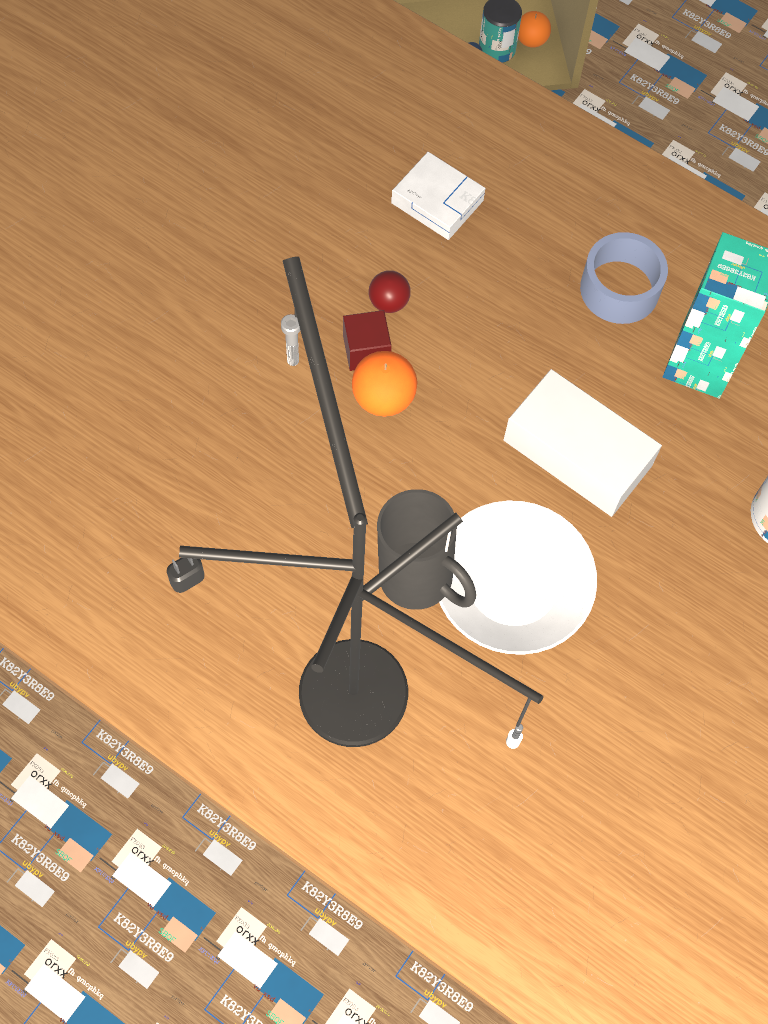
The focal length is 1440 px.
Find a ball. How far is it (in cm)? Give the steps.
Pixel: (389, 291)
Opposite edges: (390, 270), (390, 312)
Apparent size = 312 - 270 = 42 px
Real size ≈ 4.7 cm
Distance from the camera = focal length × real size / apparent size = 1440 × 4.7 / 42 = 161.1 cm
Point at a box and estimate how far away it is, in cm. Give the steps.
Pixel: (721, 317)
Opposite edges: (692, 303), (755, 330)
Apparent size = √((755 - 692)² + (330 - 303)²) = 69 px
Real size ≈ 7.0 cm
Distance from the camera = focal length × real size / apparent size = 1440 × 7.0 / 69 = 146.1 cm
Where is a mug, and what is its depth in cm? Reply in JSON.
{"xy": [420, 574], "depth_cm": 127.1}
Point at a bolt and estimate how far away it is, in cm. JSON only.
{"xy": [291, 338], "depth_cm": 112.0}
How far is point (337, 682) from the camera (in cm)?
146.4
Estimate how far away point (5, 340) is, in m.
1.623
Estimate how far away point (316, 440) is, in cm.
158.5
